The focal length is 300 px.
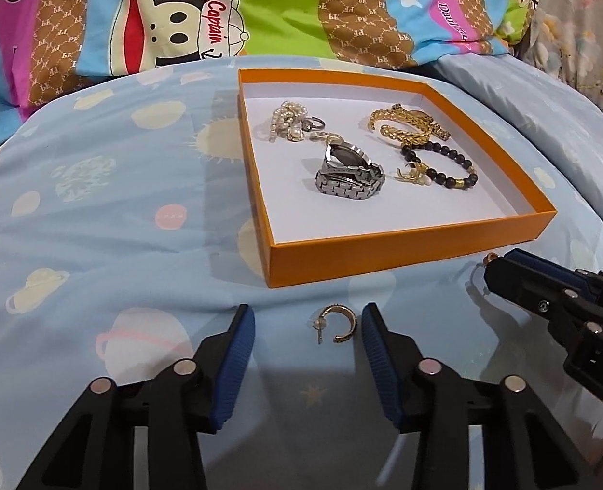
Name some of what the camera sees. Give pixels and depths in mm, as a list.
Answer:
- orange box (403,252): 135 mm
- gold earring (336,329): 128 mm

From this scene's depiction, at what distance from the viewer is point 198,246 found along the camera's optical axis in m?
0.146

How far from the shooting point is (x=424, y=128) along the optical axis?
0.799 feet

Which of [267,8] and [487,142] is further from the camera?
[267,8]

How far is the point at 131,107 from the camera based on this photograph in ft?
0.746

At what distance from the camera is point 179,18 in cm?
30.8

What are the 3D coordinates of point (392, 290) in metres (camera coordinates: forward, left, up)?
(0.143, -0.045, -0.023)

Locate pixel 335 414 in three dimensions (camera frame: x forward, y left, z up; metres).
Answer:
(0.105, -0.013, -0.068)

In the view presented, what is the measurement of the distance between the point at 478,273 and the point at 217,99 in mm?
257

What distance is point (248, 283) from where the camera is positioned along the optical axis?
0.447ft

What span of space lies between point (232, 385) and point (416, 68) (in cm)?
54.7

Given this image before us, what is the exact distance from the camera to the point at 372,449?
0.096 metres

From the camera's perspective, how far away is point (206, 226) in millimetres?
155

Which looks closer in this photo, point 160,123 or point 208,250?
point 208,250

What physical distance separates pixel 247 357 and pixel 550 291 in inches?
5.17

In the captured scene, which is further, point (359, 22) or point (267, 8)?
point (359, 22)

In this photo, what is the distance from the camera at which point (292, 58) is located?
0.330 meters
